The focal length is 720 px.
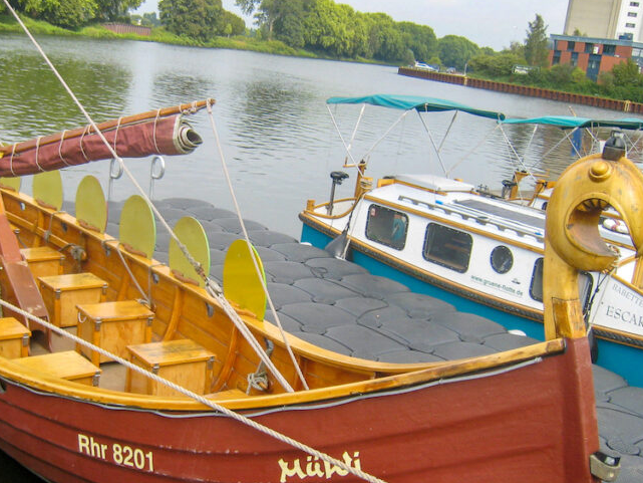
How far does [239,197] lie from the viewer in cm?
2308

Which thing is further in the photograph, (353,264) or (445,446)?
(353,264)

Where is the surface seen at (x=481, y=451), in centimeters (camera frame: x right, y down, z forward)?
(84, 111, 386)

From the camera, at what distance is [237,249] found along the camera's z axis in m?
6.88

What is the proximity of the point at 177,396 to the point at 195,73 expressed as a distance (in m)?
55.1

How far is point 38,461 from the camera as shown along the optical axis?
6.32m

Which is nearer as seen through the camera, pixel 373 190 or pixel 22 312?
pixel 22 312

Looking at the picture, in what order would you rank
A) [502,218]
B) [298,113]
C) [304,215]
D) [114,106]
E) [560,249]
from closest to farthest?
[560,249] → [502,218] → [304,215] → [114,106] → [298,113]

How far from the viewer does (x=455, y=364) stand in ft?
12.3

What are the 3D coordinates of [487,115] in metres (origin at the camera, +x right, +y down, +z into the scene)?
(4.02, -3.06, 18.29)

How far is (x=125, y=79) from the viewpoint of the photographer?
45.5m

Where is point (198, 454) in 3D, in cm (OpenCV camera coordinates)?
(-86, 148, 488)

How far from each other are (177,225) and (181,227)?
136 millimetres

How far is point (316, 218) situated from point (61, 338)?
28.6ft

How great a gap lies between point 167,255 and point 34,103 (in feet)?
73.5

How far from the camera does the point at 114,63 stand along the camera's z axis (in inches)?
2159

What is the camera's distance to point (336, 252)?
48.2 ft

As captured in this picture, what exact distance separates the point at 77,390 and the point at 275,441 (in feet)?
6.28

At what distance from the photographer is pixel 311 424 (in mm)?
4315

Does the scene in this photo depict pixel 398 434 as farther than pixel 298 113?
No

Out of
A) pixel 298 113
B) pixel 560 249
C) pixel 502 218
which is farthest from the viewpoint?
pixel 298 113

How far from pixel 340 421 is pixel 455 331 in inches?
264

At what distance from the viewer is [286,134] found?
35057mm
